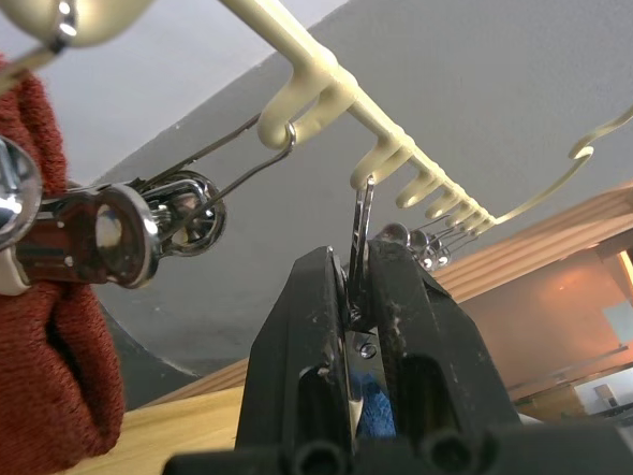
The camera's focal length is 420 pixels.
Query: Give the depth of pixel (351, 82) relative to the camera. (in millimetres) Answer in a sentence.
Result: The distance from the camera to pixel (351, 82) is 122 millimetres.
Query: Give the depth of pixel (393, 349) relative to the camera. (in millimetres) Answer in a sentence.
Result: The distance from the camera to pixel (393, 349) is 66 millimetres.
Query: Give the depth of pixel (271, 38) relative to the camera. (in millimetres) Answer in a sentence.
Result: The distance from the camera to pixel (271, 38) is 74 millimetres.
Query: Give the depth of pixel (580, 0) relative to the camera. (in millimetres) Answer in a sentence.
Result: The distance from the camera to pixel (580, 0) is 563 millimetres.
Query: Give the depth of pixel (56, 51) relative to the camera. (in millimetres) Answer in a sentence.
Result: The distance from the camera to pixel (56, 51) is 72 millimetres.
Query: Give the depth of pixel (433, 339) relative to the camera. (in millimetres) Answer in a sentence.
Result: The distance from the camera to pixel (433, 339) is 66 millimetres.
